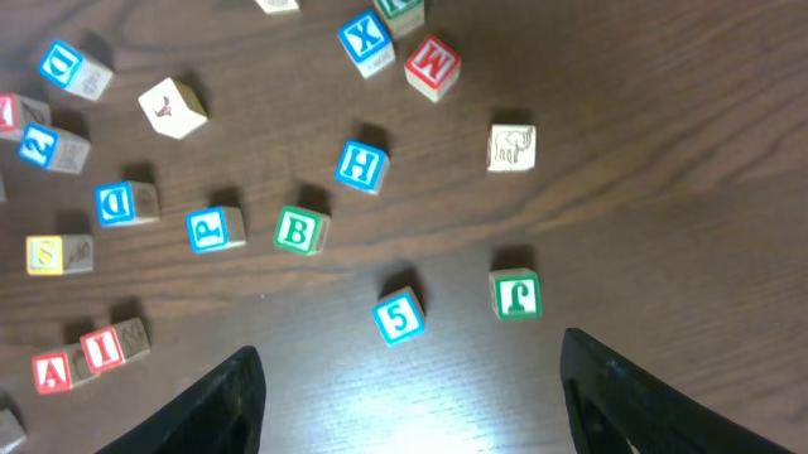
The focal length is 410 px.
Operator: Grasp planning: width of the blue-edged block located at [362, 163]? Use a full sentence.
Robot: A grasp on the blue-edged block located at [362, 163] requires a jaw opening of about 1.4 inches.
Operator: Find the depth of the green block located at [514, 283]. Use a full sentence.
Robot: The green block located at [514, 283] is at a depth of 11.3 inches.
Operator: Work out how far the green block located at [514, 283] is from the blue-edged block located at [362, 163]. Use a full sentence.
Robot: Measured in 3D, the distance from the green block located at [514, 283] to the blue-edged block located at [362, 163] is 5.4 inches.
Operator: the green block located at [514, 283] how wide
Use a full sentence.
Robot: Side to side, the width of the green block located at [514, 283] is about 1.3 inches.
Operator: Estimate the distance from the camera to the blue-edged block located at [362, 163]. Use a full sentence.
Robot: The photo places the blue-edged block located at [362, 163] at a depth of 11.6 inches.
